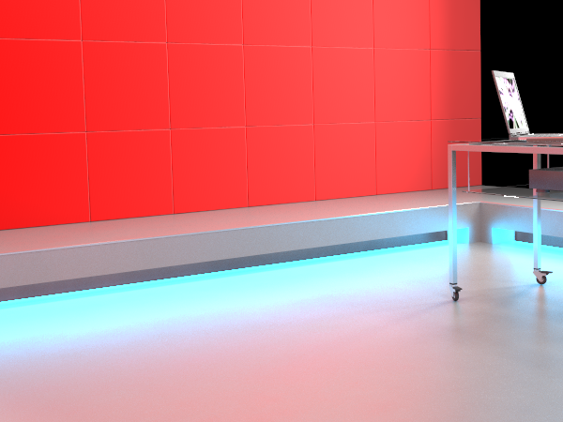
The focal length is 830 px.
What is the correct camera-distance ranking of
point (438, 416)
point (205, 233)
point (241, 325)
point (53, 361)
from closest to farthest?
point (438, 416) < point (53, 361) < point (241, 325) < point (205, 233)

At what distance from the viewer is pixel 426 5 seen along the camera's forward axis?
577 centimetres

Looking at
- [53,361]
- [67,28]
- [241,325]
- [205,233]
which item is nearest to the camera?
[53,361]

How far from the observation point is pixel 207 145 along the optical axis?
197 inches

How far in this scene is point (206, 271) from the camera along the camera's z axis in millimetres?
4397

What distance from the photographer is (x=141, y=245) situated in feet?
13.1

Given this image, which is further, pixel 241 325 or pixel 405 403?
pixel 241 325

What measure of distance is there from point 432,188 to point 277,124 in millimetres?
1372

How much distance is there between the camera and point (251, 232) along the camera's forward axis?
428 centimetres

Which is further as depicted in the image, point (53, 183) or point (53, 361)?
point (53, 183)

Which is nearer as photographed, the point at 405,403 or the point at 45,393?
the point at 405,403

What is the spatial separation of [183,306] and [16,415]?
132 cm

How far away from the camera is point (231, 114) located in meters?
5.06

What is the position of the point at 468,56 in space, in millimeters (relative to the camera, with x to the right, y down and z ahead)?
(1371, -1130, 6020)

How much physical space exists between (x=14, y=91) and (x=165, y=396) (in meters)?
2.47

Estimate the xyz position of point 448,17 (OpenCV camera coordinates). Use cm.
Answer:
(119, -139, 589)

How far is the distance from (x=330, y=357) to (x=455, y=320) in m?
0.68

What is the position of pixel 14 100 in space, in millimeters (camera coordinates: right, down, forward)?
(-1402, -581, 4398)

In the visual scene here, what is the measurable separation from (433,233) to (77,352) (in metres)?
2.78

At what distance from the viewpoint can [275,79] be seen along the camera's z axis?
520cm

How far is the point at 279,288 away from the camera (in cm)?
396

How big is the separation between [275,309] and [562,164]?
2858mm

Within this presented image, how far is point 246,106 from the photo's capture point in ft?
16.8
